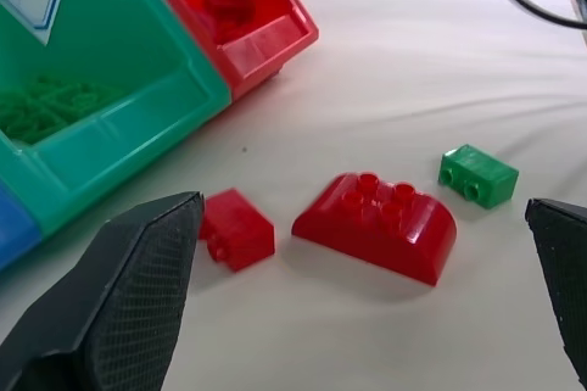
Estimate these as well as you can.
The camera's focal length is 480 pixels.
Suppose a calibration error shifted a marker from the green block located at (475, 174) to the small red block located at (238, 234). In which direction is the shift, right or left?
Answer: left
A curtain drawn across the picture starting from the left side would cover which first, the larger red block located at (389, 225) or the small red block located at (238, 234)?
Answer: the small red block
